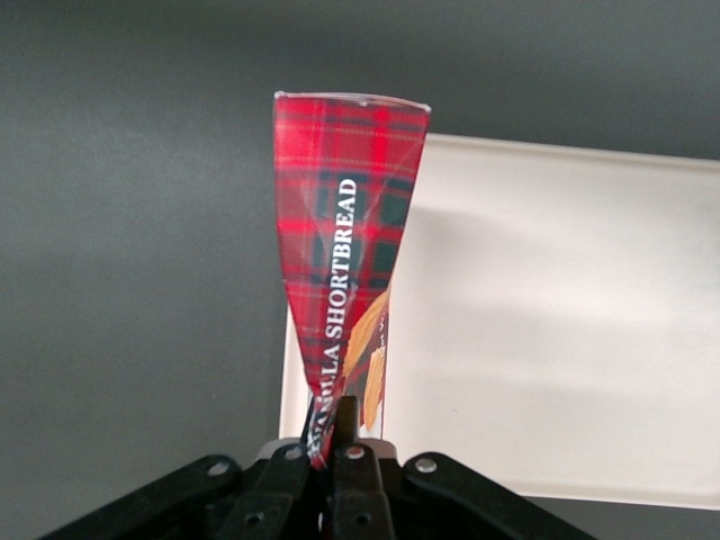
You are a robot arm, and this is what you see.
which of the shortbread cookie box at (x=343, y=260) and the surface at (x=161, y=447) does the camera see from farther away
That's the surface at (x=161, y=447).

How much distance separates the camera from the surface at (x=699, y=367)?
Roughly 34.0 centimetres from the viewpoint.

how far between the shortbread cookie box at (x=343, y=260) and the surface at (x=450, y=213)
That's roughly 22.6 centimetres.

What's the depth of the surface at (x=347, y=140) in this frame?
I'd say 11.2 centimetres.

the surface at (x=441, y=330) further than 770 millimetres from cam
no

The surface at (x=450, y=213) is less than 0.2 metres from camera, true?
no

